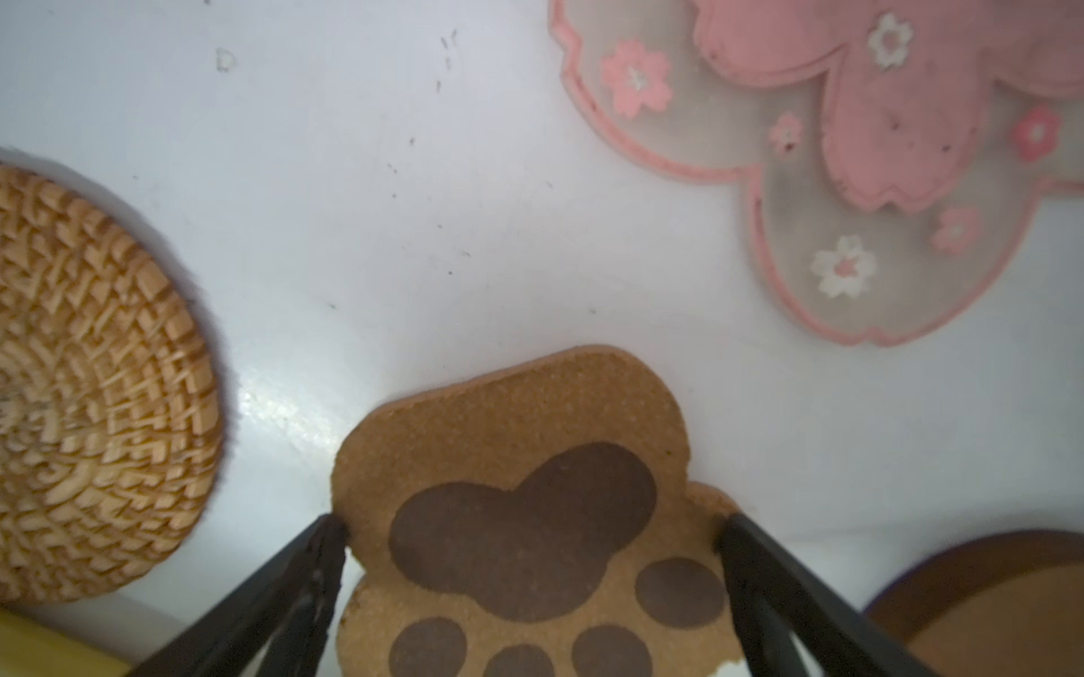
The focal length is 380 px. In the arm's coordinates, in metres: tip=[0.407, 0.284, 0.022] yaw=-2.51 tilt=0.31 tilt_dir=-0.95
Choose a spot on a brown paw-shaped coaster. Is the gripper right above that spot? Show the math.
Brown paw-shaped coaster: pixel (516, 422)
Where the gripper would land: (523, 536)
Offset right in the picture ≈ -0.002 m
Offset up in the picture ≈ 0.028 m
Picture right, in the arm's axes = (cos(yaw), sin(yaw)) = (cos(-2.51), sin(-2.51)) = (-0.807, -0.590)
Picture up, in the arm's axes = (-sin(yaw), cos(yaw)) = (0.590, -0.807)
Move = offset right × picture right + offset up × picture up = -0.002 × (-0.807, -0.590) + 0.028 × (0.590, -0.807) = (0.018, -0.021) m
Target = tip + move = (0.407, 0.284) + (0.018, -0.021) = (0.425, 0.263) m
Distance to move = √(0.018² + (-0.021)²) = 0.028 m
Lined up (within 0.02 m)? 0.028 ≥ 0.02, so no
